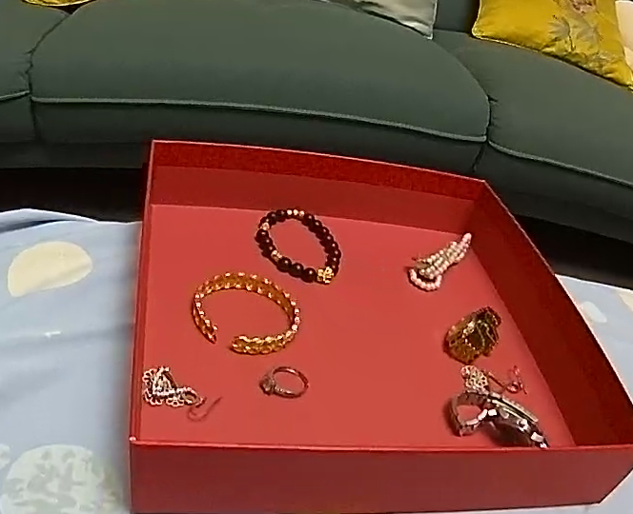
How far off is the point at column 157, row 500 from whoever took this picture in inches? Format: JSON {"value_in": 8.0}
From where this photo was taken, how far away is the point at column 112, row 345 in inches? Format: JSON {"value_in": 11.0}
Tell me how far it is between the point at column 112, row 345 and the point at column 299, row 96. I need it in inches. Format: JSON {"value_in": 25.3}
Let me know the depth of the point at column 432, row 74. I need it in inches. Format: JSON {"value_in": 36.8}
